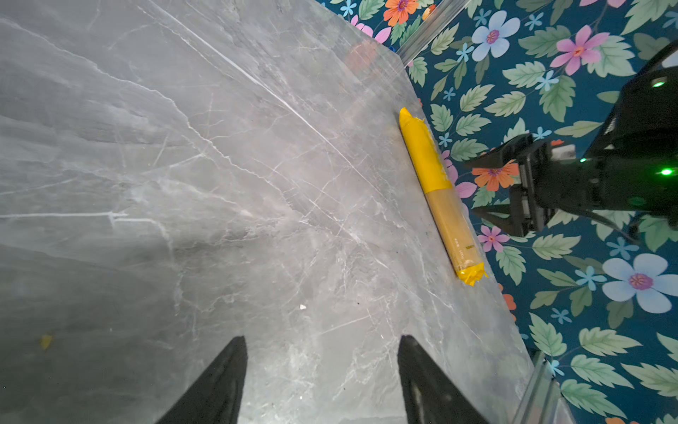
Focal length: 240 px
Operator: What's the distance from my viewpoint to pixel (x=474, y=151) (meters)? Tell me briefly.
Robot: 0.556 m from the camera.
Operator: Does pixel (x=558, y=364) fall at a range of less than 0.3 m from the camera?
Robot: no
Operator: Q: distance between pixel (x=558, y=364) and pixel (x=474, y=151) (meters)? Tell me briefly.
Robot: It's about 0.435 m.
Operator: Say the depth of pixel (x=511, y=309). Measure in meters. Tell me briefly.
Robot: It's about 0.516 m away.
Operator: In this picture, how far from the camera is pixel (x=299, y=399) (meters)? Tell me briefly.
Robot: It's 0.180 m away.
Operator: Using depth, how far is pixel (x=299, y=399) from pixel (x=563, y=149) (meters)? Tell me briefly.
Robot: I'd say 0.436 m.
